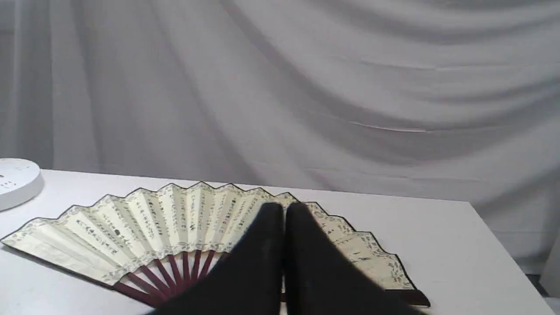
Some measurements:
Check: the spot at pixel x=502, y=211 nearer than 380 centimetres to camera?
Yes.
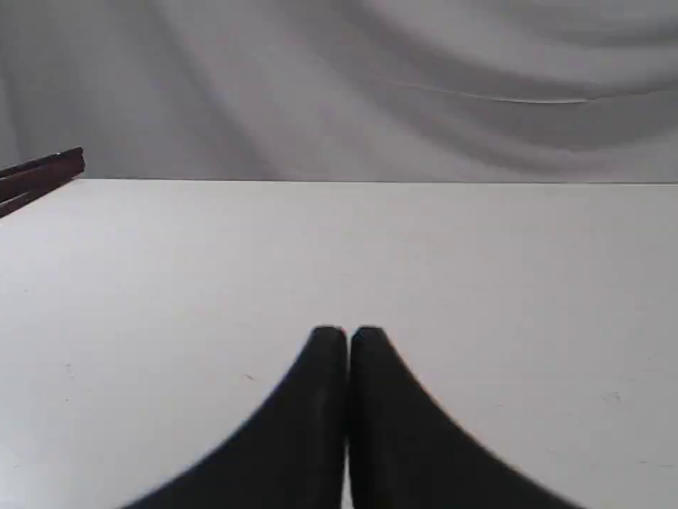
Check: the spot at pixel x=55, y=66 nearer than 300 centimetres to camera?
Yes.
